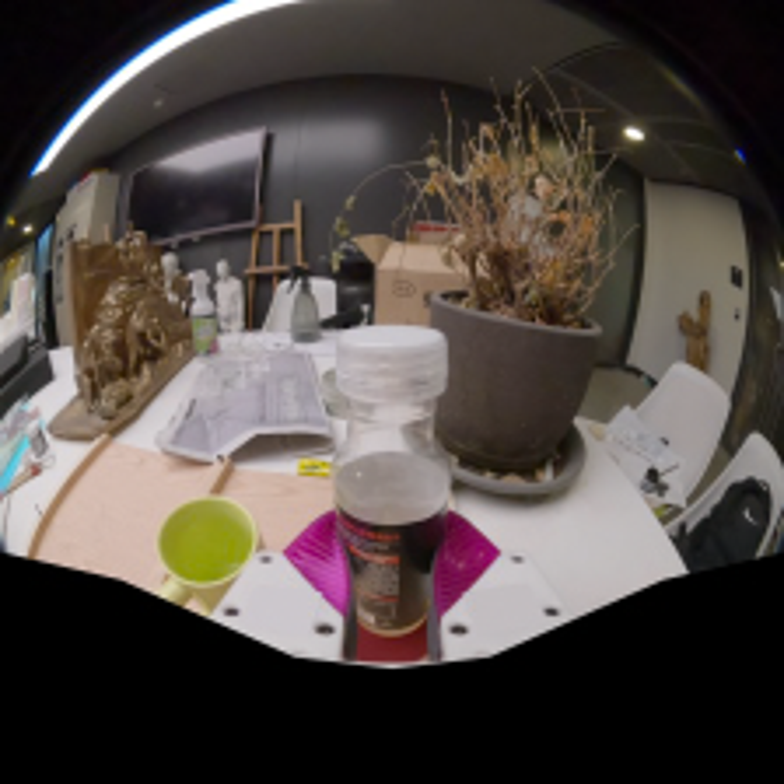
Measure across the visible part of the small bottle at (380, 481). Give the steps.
Real size ≈ 4.0 cm
Edges: (334, 481), (449, 481)
Apparent size = 449 - 334 = 115 px
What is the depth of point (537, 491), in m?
0.298
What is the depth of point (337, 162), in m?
1.801
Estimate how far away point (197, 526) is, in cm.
17.8
